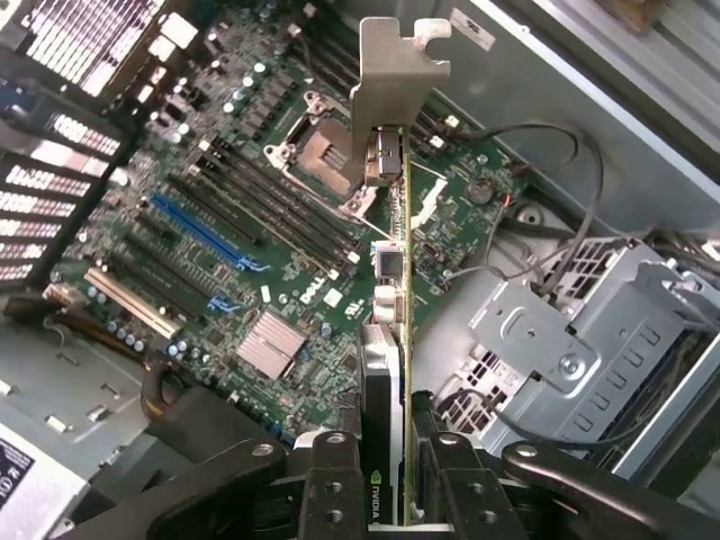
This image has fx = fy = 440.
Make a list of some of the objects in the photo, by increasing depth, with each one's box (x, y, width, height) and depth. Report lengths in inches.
- black cable: [539, 135, 65, 161], 11.6 in
- black cable: [2, 294, 61, 32], 12.0 in
- black cable: [141, 356, 43, 62], 12.2 in
- black cable: [438, 122, 144, 44], 12.8 in
- green motherboard: [55, 8, 467, 431], 14.4 in
- black cable: [500, 218, 75, 23], 15.3 in

